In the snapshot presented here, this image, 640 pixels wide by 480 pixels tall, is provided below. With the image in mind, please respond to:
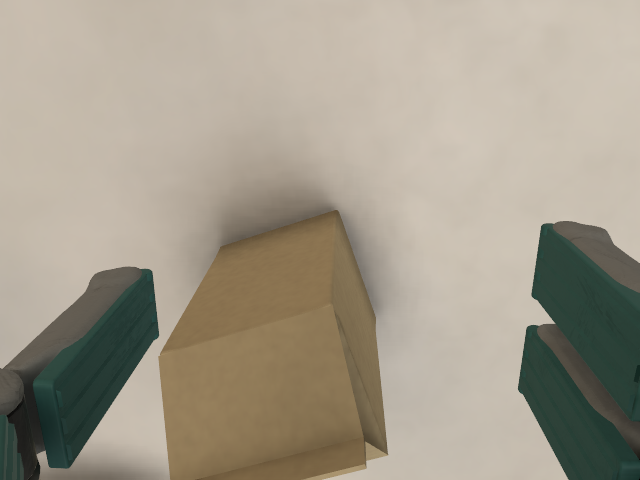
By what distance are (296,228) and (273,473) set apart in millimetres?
165

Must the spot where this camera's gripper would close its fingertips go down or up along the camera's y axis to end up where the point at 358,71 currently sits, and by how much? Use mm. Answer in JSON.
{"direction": "up", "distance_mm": 115}

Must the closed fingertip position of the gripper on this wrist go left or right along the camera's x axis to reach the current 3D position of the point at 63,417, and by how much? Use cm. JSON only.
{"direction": "left", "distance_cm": 4.8}

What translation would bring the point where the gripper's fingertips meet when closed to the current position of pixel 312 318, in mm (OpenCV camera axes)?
(-8, 12, 101)

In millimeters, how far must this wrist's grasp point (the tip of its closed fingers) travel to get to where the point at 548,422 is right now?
49

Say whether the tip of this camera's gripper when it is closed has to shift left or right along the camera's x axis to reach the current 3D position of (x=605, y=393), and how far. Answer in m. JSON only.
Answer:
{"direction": "right", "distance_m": 0.051}

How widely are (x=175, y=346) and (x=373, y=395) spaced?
0.092 meters

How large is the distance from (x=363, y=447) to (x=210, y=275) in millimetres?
146

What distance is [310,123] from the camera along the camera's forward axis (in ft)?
1.102

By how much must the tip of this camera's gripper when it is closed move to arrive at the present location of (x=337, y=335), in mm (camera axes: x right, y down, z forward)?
(2, 18, 96)

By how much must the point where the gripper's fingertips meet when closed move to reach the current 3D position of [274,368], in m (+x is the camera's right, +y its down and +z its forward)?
(-0.023, 0.031, 0.098)

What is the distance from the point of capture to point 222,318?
0.255m

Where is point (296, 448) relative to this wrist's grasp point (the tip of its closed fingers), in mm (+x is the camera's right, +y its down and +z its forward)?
(-13, 58, 85)

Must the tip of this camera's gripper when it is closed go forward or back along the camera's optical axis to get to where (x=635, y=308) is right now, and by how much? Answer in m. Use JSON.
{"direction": "back", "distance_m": 0.038}

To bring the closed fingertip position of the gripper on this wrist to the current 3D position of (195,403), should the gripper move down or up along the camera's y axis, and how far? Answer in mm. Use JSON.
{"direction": "down", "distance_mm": 46}

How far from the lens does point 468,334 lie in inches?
14.90

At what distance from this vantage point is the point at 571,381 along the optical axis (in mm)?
116

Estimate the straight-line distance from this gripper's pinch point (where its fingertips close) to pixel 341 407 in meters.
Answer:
0.096

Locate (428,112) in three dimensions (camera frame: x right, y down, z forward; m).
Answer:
(0.063, -0.074, 0.331)

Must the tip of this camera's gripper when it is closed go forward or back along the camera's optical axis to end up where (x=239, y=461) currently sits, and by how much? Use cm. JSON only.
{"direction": "forward", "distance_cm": 8.8}
